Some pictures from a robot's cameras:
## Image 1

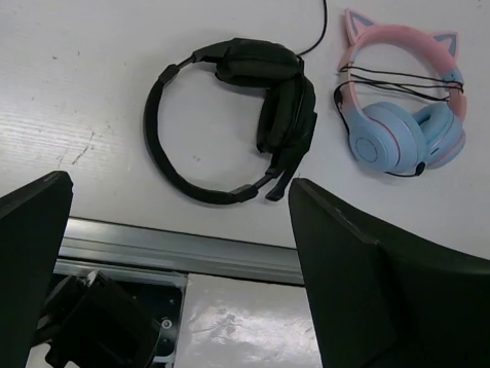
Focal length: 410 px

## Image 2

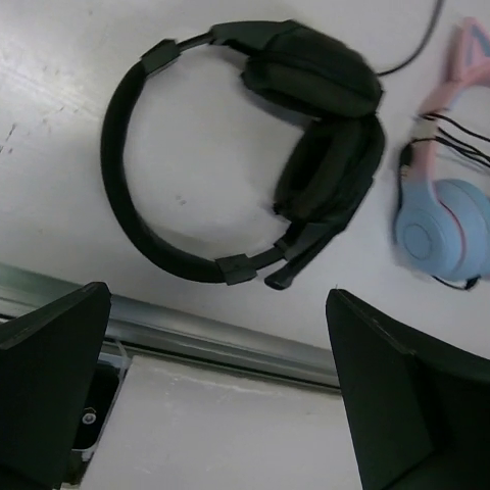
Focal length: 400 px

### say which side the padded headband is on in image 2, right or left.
right

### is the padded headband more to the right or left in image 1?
right

